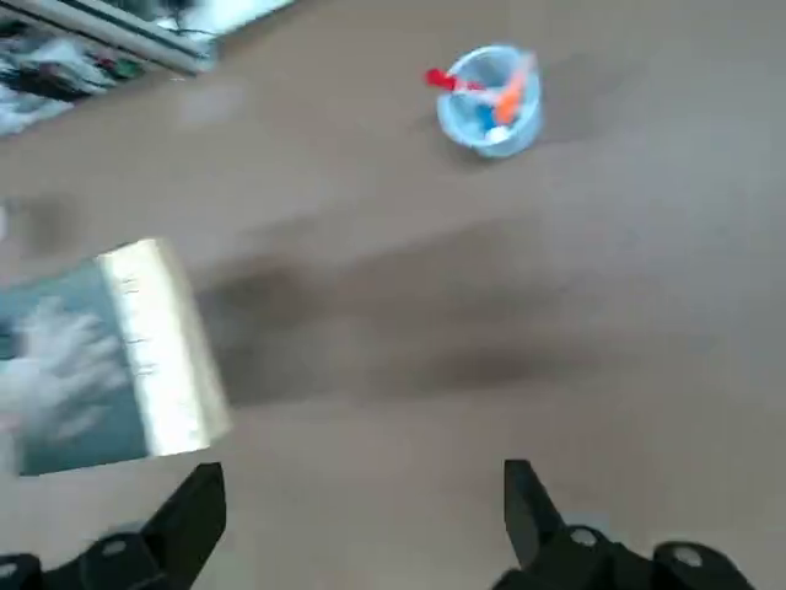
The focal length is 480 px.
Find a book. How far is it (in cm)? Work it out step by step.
Position in the image: (111, 375)
Edge pixels: (70, 270), (129, 459)
Apparent size = √((129 − 70)² + (459 − 270)²) = 198 px
True size ≈ 17.2 cm
Depth = focal length × true size / apparent size = 480 × 17.2 / 198 = 41.7 cm
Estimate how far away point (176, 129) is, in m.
0.726
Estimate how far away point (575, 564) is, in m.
0.086
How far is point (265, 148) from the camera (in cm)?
66.6
